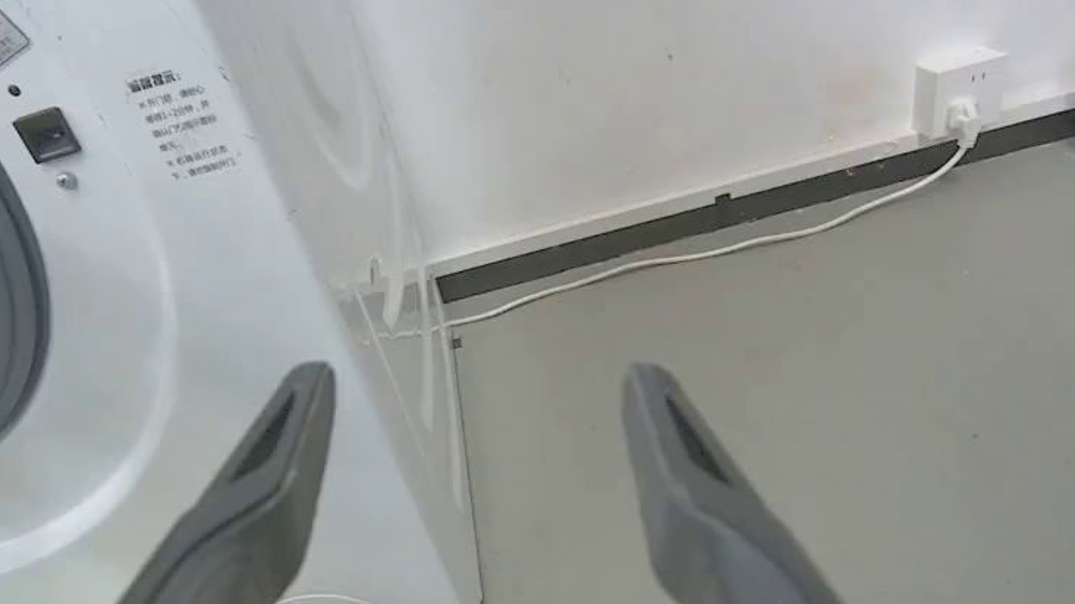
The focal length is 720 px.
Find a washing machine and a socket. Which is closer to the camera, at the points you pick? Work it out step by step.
Washing machine: at (25, 18), depth ≈ 30.9 cm
Socket: at (956, 76), depth ≈ 87.8 cm
Comparison: 30.9 < 87.8
Answer: washing machine
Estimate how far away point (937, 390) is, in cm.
71.0
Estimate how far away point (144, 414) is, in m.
0.436
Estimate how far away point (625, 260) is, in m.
1.021
